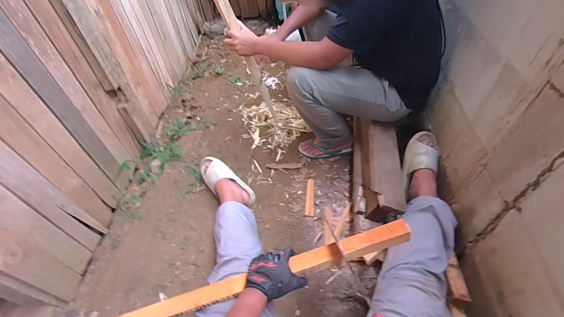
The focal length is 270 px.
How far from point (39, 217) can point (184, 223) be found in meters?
0.460

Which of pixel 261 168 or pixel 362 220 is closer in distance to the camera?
pixel 362 220

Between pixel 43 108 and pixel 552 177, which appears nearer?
pixel 552 177

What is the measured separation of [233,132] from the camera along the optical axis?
4.712ft

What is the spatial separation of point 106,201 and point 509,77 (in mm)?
1454

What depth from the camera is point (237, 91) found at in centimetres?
169.2

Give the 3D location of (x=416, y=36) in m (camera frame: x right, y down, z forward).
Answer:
(0.454, -0.411, 0.908)

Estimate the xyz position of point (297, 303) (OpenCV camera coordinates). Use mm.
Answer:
(50, 479, 882)

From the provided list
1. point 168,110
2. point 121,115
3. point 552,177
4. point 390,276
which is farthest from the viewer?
point 168,110

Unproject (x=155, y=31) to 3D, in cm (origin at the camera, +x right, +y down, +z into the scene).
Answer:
(-75.4, -75.7, 161.2)

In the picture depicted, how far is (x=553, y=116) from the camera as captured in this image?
524mm

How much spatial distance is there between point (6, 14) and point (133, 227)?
0.797 meters

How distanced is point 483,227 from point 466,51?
563 millimetres

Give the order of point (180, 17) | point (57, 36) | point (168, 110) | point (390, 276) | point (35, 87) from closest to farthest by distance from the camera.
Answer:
point (390, 276), point (35, 87), point (57, 36), point (168, 110), point (180, 17)

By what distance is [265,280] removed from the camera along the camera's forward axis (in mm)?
560

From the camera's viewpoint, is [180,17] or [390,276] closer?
[390,276]

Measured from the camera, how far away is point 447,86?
39.51 inches

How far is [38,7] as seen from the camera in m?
0.872

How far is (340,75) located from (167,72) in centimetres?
124.2

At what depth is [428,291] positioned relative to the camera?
23.86 inches

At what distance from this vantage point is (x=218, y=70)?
1.919 m

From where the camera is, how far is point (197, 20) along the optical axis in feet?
7.449

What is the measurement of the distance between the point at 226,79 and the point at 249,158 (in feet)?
2.508
